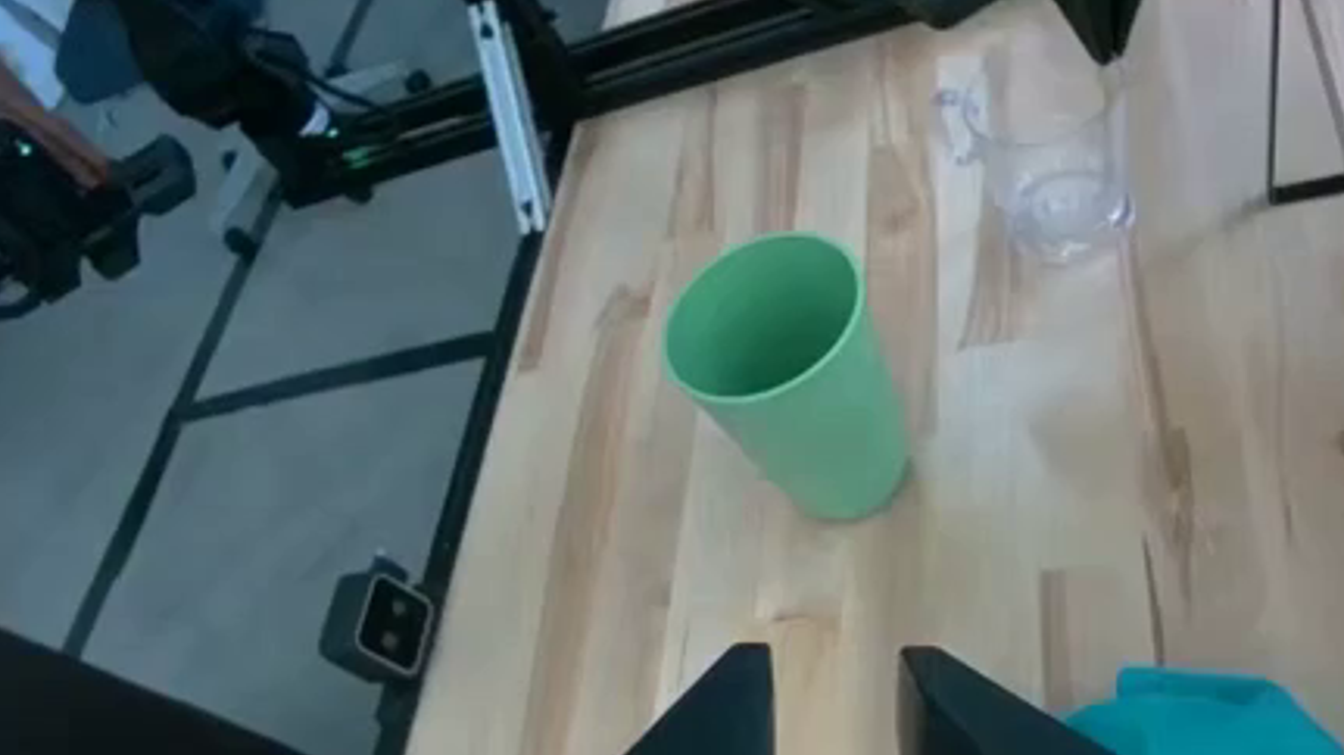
How wide does the green cup measure? A rough figure will do. Write numbers in words.
seven centimetres

Between the green cup at [771, 341] and the teal cloth at [1214, 734], what's the distance? A rough figure will do. Write numbers in words.
twenty-five centimetres

How long is the green cup, measured along its longest visible side? A rough figure will do. Write numbers in words.
thirteen centimetres

What's the camera's distance to the teal cloth? A rough figure will do. Write numbers in words.
thirty-three centimetres

Can you tell how far the green cup is from the camera? A rough figure will do. Write numbers in words.
forty-six centimetres

